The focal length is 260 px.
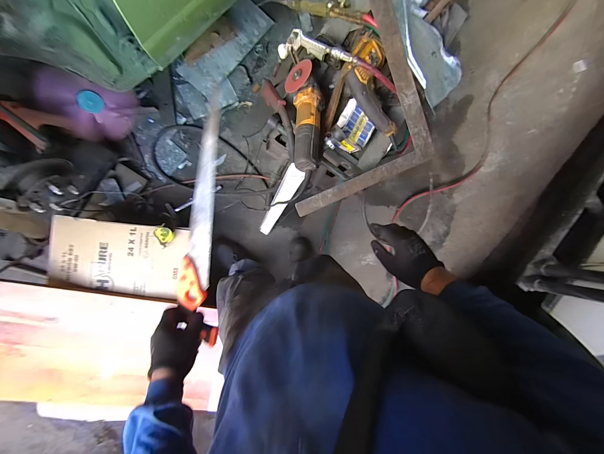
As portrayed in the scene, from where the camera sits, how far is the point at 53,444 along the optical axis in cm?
133.7

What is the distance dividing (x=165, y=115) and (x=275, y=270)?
96.7 centimetres

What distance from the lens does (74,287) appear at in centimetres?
104.2

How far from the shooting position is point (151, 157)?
128.5 centimetres

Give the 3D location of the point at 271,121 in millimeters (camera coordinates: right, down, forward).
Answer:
(-76, -265, 643)

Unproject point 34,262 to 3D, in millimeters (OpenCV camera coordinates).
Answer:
(-1298, 172, 1248)

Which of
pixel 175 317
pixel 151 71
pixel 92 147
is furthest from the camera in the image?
pixel 92 147

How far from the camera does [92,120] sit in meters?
1.114

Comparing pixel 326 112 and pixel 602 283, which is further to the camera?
pixel 602 283

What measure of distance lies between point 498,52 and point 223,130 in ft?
5.267

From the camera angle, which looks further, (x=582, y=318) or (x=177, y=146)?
(x=177, y=146)

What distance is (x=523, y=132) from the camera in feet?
4.956

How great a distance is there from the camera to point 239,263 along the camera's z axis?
1193 mm

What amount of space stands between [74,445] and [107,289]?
1.020m

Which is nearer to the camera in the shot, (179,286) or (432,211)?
(179,286)

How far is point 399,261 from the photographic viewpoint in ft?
1.669

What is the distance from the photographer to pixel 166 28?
67.2 centimetres

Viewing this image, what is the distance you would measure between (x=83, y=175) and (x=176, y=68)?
665 mm

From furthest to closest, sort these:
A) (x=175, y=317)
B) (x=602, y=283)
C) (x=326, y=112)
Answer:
(x=602, y=283)
(x=326, y=112)
(x=175, y=317)

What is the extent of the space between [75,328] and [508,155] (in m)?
2.322

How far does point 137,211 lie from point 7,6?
959 mm

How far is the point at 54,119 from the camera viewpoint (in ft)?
3.733

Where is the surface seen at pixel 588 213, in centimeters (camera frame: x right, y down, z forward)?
(127.9, -5.8, 114.5)
